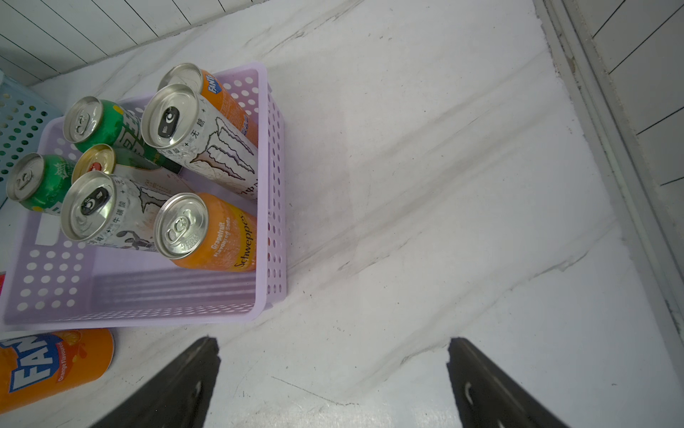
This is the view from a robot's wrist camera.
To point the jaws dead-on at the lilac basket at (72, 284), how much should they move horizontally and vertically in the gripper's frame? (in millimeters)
It's 364 mm to the left and 142 mm down.

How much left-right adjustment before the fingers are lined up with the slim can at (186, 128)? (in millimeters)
Approximately 115 mm to the left.

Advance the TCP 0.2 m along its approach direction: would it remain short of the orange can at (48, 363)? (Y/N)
N

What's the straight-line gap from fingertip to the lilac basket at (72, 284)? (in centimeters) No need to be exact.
It measures 43 cm.

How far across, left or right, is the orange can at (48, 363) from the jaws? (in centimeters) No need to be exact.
Looks like 30 cm to the left.

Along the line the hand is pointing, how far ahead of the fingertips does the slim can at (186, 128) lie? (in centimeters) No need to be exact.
13 cm forward.

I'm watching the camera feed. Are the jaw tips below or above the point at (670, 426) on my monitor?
In the camera image, the jaw tips are above the point at (670, 426).

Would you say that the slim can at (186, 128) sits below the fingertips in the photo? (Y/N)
N.

